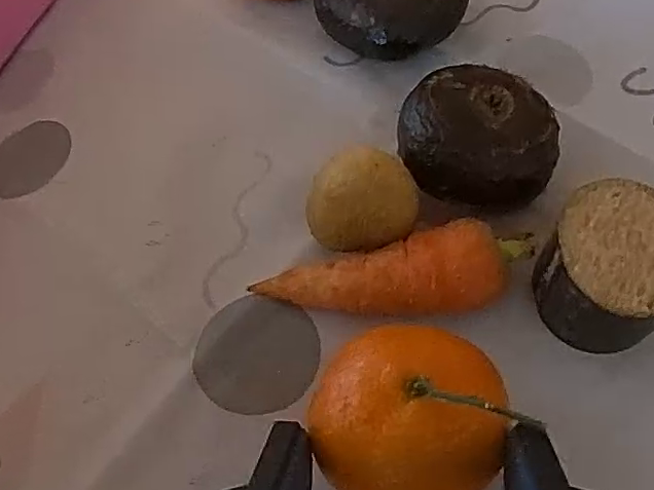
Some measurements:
Pushing the cut stump leftward: does that bring it nearer the image centre?
Answer: yes
Which side of the cut stump is the stemmed orange near (410,422) on, right or left?
Answer: left
